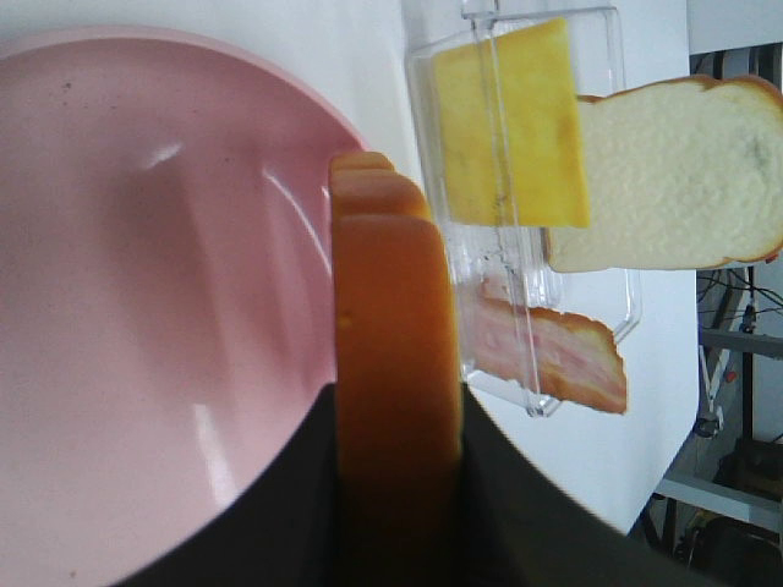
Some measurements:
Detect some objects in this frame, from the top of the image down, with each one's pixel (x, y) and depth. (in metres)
- white bread slice: [685, 173], 0.322 m
- yellow cheese slice: [548, 186], 0.251 m
- clear plastic container: [509, 258], 0.280 m
- pink plate: [165, 289], 0.198 m
- bacon slice: [578, 358], 0.263 m

